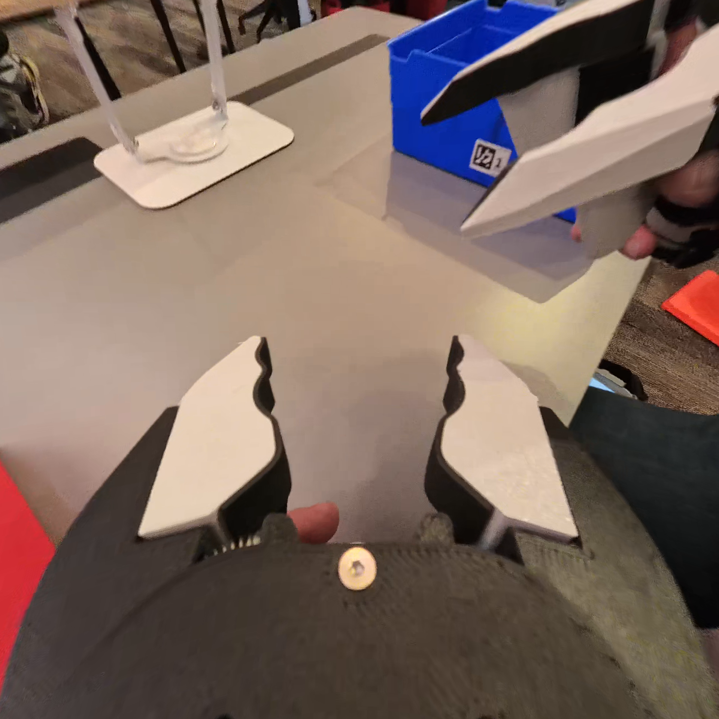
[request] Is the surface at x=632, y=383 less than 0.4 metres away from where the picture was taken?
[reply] nope
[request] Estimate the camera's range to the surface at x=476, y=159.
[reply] 0.342 metres
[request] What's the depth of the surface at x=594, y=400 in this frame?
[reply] 0.300 metres
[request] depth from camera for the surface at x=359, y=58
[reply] 0.553 metres
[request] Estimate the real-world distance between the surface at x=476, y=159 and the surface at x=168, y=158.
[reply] 0.383 metres
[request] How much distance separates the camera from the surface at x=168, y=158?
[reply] 0.389 metres
